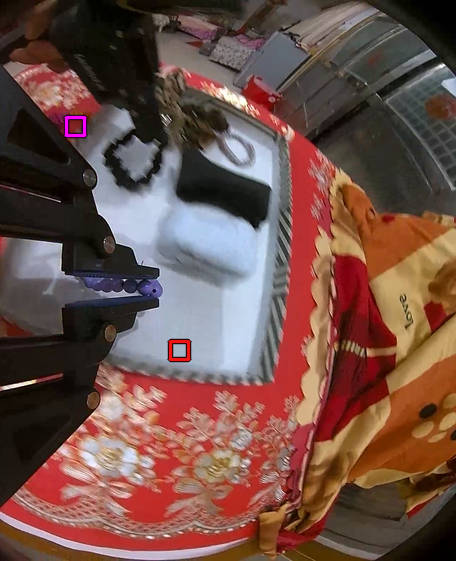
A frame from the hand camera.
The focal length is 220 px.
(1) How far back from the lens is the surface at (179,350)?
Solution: 173 millimeters.
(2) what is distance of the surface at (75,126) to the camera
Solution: 168 millimeters.
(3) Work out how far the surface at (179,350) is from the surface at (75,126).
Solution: 272 millimeters.
